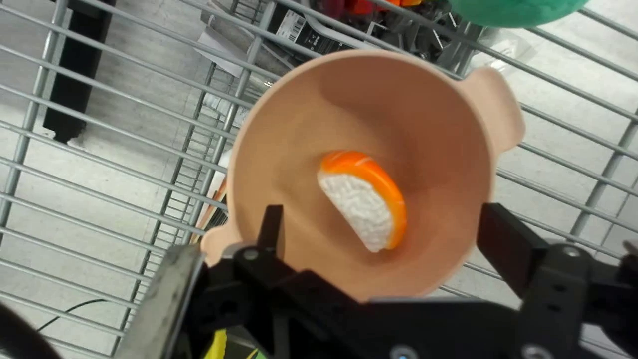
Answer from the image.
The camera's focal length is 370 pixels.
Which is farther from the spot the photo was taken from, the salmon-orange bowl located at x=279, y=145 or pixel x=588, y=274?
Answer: The salmon-orange bowl located at x=279, y=145 is farther.
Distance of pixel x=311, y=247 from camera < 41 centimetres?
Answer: Yes.
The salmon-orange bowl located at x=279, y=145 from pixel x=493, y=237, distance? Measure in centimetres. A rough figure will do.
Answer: About 11 centimetres apart.
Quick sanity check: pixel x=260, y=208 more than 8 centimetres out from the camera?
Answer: Yes.
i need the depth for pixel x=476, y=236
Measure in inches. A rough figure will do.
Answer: Depth: 7 inches.
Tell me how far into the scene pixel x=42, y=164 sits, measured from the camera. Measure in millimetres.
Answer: Depth: 876 millimetres.
